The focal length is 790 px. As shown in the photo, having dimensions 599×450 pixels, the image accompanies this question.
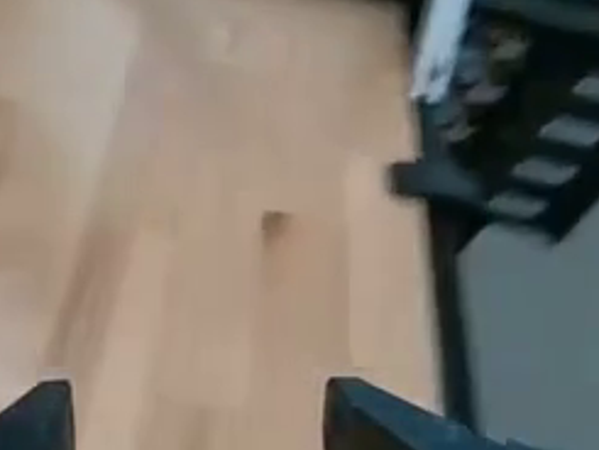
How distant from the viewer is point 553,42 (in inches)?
26.87

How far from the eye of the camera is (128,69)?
1.691 ft

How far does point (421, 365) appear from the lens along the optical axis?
1.375 feet

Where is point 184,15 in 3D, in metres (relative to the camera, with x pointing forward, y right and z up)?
(0.578, -0.084, 0.150)

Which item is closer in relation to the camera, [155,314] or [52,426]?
[52,426]

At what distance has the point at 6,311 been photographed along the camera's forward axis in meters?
0.357

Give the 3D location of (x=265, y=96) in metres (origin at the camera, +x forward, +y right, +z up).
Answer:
(0.538, -0.025, 0.084)

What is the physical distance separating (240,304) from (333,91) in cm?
21.0

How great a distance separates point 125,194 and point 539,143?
1.366 feet

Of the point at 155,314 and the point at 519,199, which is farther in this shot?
the point at 519,199

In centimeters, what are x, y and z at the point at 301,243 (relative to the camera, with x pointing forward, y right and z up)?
(45.3, -0.1, -1.1)

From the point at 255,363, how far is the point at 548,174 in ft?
1.455

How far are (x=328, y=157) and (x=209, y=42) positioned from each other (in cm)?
12.7

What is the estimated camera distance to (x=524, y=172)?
29.40 inches

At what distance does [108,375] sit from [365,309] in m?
0.147

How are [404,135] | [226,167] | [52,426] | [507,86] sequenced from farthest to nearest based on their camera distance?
[507,86] → [404,135] → [226,167] → [52,426]

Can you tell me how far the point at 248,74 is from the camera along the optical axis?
0.550 meters

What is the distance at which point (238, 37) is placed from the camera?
57.7 cm

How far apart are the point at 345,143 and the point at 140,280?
187mm

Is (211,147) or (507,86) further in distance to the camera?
(507,86)

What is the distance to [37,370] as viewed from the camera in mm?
342

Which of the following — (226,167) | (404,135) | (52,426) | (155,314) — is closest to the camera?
(52,426)

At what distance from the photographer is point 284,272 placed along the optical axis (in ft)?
1.423
